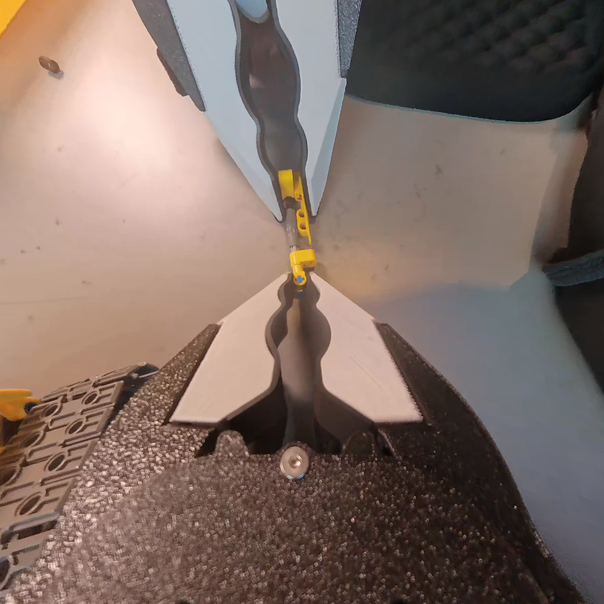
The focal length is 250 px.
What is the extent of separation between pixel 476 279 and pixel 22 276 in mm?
280

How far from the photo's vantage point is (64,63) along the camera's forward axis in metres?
0.186

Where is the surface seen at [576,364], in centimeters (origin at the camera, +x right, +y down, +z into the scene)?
(15.4, 3.5, 14.2)

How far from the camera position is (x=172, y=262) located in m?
0.159

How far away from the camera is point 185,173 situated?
0.555ft

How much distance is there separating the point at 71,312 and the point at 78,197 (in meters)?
0.077

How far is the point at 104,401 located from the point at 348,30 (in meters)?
0.181

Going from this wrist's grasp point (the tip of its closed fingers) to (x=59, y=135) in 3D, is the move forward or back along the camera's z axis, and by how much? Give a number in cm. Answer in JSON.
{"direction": "forward", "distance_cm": 2.3}

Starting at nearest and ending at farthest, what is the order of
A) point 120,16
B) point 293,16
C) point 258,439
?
1. point 293,16
2. point 258,439
3. point 120,16

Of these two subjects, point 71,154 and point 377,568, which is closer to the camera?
point 377,568

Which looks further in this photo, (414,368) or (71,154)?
(71,154)

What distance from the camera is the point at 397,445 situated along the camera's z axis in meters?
0.059

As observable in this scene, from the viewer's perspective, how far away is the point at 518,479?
0.435 ft

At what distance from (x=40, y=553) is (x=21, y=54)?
0.310 m

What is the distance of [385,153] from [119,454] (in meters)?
0.198

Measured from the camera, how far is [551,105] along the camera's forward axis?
0.159 meters

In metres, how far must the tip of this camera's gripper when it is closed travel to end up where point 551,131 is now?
0.192

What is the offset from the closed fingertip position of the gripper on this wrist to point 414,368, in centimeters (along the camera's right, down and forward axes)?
(3.5, 3.5, -7.4)

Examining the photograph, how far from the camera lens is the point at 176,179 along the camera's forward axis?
16.8 cm

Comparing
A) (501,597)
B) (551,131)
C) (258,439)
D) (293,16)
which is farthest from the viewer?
(551,131)

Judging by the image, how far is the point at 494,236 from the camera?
0.156m

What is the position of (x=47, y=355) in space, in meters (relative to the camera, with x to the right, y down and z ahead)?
(-0.151, 0.031, 0.150)

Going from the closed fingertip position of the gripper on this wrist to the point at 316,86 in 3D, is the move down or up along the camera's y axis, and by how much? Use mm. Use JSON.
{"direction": "up", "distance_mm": 84}

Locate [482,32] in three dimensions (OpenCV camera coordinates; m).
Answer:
(0.112, -0.167, 0.157)

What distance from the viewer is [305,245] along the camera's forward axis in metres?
0.157

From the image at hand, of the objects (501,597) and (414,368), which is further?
(414,368)

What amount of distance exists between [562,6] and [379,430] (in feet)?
0.910
